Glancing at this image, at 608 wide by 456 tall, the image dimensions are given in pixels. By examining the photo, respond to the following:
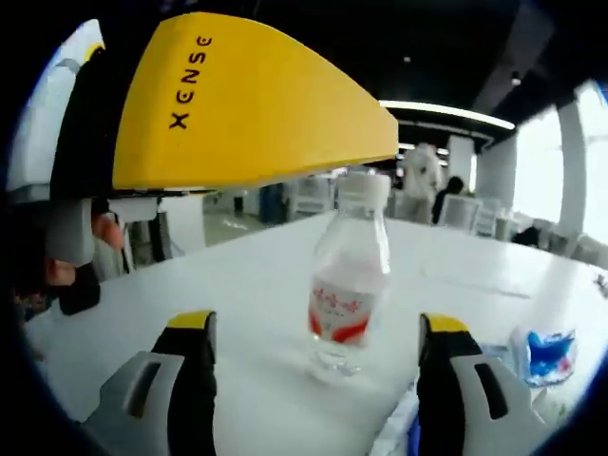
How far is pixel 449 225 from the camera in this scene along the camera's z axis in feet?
5.119

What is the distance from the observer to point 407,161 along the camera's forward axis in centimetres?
239.6

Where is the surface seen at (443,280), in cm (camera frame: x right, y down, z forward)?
(26.1, 10.8, 34.0)

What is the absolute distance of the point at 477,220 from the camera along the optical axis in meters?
1.464

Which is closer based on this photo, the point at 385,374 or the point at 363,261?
the point at 363,261

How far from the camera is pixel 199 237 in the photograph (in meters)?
1.705

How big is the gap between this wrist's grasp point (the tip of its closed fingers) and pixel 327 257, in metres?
0.037

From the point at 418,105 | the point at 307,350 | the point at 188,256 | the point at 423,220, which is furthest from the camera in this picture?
the point at 418,105

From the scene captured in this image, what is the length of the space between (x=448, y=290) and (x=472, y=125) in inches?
209.85

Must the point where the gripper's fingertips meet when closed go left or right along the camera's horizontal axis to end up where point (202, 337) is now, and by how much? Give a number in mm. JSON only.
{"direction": "left", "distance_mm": 62}

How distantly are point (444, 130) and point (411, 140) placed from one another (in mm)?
1007

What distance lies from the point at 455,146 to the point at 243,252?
5623 millimetres

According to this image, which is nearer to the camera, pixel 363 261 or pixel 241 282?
pixel 363 261

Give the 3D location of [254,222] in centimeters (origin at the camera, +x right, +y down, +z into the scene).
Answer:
(-110.6, -8.8, 358.2)

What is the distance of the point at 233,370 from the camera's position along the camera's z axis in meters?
0.143

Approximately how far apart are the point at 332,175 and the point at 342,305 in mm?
3434

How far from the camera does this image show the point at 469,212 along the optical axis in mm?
1458

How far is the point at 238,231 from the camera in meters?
3.035

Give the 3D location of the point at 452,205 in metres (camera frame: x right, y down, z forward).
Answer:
(1.233, -0.196, 1.493)

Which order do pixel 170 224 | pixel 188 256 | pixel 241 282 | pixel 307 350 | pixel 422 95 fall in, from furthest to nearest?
pixel 422 95, pixel 170 224, pixel 188 256, pixel 241 282, pixel 307 350

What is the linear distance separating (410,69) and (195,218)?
3418mm

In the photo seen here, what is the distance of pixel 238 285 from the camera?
0.969ft

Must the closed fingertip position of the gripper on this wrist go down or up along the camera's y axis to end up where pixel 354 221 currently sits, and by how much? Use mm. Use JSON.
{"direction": "up", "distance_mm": 59}

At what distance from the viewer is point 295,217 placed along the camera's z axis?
302.3 cm

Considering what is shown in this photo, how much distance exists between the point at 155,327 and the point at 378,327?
0.279 metres

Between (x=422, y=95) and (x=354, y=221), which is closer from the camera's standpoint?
(x=354, y=221)

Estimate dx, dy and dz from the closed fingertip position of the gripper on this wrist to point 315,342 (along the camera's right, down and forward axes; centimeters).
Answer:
(-1.0, 3.2, 0.8)
